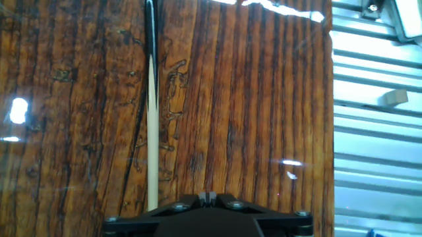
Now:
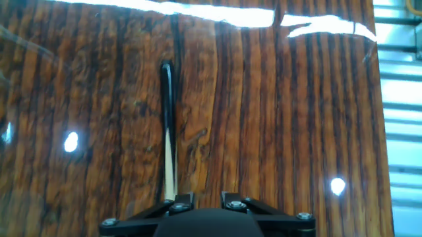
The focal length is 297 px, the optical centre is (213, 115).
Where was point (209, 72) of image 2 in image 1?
[189, 10]
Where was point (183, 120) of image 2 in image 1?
[165, 51]
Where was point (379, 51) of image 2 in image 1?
[333, 7]
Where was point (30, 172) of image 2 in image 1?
[13, 88]
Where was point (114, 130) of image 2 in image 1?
[98, 54]
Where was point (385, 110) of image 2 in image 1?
[334, 55]
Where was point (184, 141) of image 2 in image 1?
[165, 69]
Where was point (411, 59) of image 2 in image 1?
[357, 16]
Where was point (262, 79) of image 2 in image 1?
[236, 21]
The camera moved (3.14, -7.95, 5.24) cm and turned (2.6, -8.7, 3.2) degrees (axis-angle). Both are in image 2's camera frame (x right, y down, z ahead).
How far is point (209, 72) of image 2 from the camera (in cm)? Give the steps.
Match in image 1: (189, 10)
Lens distortion: small
With the camera's turn undone = (189, 10) rotated by (-2.6, 8.7, -3.2) degrees = (229, 25)
Shift in y = 25 - 72 = -47 px
Pixels from centre = 25 - 115 = -90 px
Depth = (focal length * move down - pixels from centre * move ahead) / shift = (297 * (-7.95) - (-90) * 5.24) / (-47) = (-2361.15 - (-471.6)) / (-47) = -1889.55 / (-47) = 40.2 cm
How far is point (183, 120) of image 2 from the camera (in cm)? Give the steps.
Match in image 1: (165, 51)
Lens distortion: small
With the camera's turn undone = (165, 51) rotated by (-2.6, 8.7, -3.2) degrees = (208, 67)
Shift in y = 67 - 120 = -53 px
Pixels from centre = 67 - 115 = -48 px
Depth = (focal length * move down - pixels from centre * move ahead) / shift = (297 * (-7.95) - (-48) * 5.24) / (-53) = (-2361.15 - (-251.52)) / (-53) = -2109.63 / (-53) = 39.8 cm
